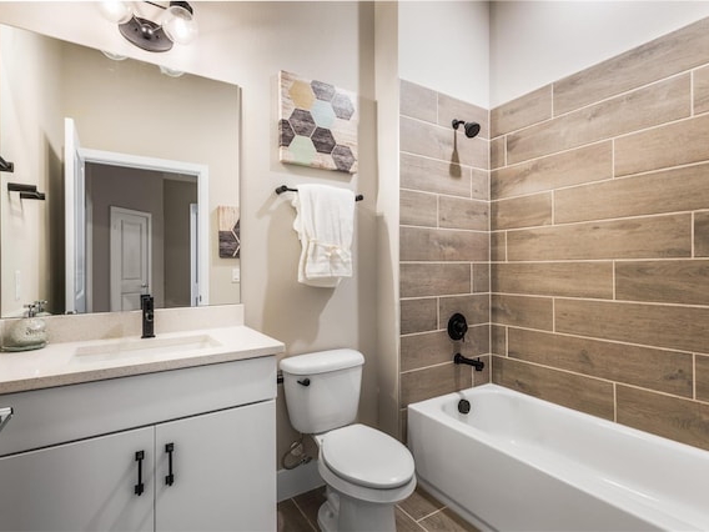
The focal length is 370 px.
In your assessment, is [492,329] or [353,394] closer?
[353,394]

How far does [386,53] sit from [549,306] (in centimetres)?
170

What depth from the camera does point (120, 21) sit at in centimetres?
145

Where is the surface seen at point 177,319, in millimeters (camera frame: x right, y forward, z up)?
(-761, 1598, -229)

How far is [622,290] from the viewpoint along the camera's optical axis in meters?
1.74

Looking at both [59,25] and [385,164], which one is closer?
[59,25]

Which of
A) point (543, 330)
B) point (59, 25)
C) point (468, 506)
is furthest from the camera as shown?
point (543, 330)

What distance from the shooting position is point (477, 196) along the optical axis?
2.30 m

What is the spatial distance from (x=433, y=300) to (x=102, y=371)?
1581 mm

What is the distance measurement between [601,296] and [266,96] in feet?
6.34

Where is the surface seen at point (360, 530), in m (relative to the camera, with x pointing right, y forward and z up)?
(0.02, 1.39, -1.00)

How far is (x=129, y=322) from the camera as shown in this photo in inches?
59.0

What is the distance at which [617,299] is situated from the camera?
175 cm

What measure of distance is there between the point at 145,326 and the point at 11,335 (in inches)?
15.3

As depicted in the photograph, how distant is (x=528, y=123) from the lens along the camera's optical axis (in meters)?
2.14

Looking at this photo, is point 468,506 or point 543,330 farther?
point 543,330

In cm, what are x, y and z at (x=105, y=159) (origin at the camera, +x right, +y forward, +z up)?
(-98, 147, 42)

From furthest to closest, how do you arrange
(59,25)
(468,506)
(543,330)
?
1. (543,330)
2. (468,506)
3. (59,25)

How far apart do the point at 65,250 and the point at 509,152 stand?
2.30 metres

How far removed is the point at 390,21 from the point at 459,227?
123cm

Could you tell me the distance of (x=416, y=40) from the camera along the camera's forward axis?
2061 millimetres

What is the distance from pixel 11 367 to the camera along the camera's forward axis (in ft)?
3.44

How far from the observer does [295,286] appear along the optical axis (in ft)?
6.22
